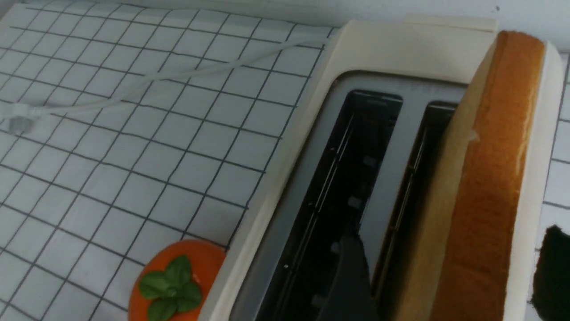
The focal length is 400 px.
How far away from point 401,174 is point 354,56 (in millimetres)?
73

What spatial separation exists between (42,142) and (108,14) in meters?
0.22

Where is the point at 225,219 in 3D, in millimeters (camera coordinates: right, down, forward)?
(-63, 48, 377)

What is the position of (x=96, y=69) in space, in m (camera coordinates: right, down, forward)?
(-0.261, -0.130, 0.537)

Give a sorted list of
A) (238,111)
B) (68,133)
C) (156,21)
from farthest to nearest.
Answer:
(156,21)
(68,133)
(238,111)

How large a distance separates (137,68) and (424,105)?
431 mm

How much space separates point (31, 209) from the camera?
1.488 ft

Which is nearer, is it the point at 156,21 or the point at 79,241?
the point at 79,241

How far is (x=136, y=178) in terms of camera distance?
433 mm

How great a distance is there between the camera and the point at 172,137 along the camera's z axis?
0.45 meters

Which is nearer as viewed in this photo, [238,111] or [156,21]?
[238,111]

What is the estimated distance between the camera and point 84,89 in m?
0.53

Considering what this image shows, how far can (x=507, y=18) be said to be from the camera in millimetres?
373

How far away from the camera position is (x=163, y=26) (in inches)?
21.36

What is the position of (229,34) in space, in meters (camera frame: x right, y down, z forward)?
(-0.079, -0.164, 0.500)

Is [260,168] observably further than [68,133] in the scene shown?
No

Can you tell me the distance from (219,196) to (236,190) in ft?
0.06

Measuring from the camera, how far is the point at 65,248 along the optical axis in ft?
1.36

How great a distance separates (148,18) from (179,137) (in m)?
0.22

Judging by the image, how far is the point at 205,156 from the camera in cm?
42.2

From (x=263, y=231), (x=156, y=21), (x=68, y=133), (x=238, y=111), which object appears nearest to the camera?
(x=263, y=231)

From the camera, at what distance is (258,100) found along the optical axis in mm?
437

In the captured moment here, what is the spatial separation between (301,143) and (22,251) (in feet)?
1.26
